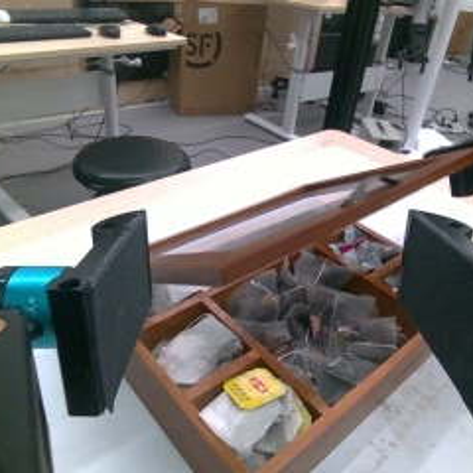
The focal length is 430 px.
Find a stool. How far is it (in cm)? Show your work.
Position in the image: (123, 162)
Endpoints: (74, 174), (178, 146)
Span in pixels = sqrt((178 - 74)**2 + (174 - 146)**2) = 108 px
Real span ~ 30.3 cm
Depth = focal length * real span / span in pixels = 430 * 30.3 / 108 = 120.6 cm
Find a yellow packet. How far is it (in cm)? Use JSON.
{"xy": [255, 389], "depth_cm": 25.9}
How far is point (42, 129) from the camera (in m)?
2.357
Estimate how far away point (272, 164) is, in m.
0.669
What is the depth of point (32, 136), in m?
2.260
